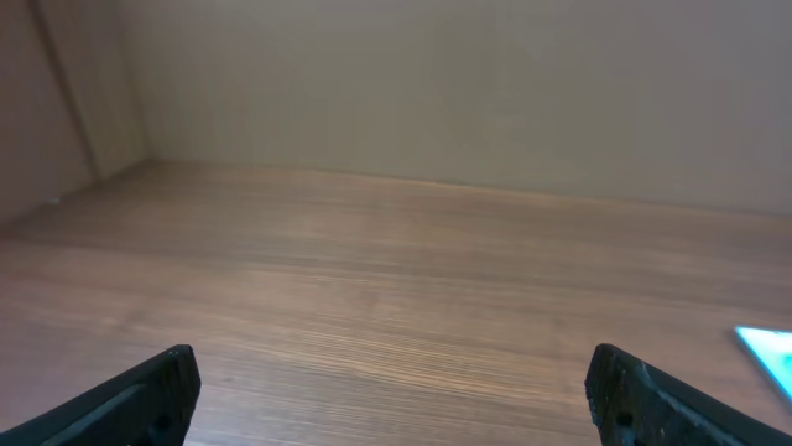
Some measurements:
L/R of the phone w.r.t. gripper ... right
